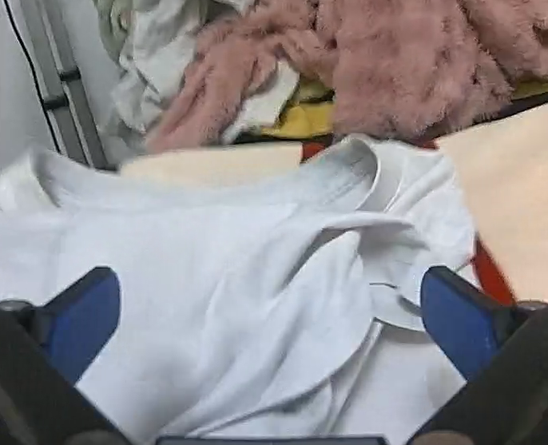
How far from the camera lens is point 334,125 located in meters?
0.81

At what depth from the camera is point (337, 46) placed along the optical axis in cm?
83.3

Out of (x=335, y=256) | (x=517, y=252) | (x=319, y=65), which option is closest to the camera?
(x=335, y=256)

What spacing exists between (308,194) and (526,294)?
0.13 m

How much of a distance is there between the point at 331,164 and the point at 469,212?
0.08 meters

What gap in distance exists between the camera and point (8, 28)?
1.17m

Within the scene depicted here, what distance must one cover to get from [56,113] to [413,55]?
74.1 centimetres

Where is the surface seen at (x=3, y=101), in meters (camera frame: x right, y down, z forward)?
(-0.622, -0.261, 1.245)

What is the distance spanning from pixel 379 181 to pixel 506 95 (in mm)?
620

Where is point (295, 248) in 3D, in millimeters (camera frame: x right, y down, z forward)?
(9, 11, 243)

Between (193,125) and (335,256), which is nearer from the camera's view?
(335,256)

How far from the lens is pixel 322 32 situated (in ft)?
2.79

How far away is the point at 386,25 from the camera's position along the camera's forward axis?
74.4cm

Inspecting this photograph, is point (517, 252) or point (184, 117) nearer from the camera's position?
point (517, 252)

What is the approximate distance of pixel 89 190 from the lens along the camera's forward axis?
1.094 ft

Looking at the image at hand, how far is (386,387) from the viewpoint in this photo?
23.0 centimetres

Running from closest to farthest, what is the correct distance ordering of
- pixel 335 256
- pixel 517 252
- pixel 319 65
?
pixel 335 256, pixel 517 252, pixel 319 65

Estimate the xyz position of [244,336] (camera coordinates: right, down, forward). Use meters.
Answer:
(-0.011, 0.043, 0.221)

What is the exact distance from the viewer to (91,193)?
0.33 metres

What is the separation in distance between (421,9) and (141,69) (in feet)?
1.55

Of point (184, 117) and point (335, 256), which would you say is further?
point (184, 117)

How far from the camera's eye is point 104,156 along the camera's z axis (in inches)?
50.83

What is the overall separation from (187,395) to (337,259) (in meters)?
0.08
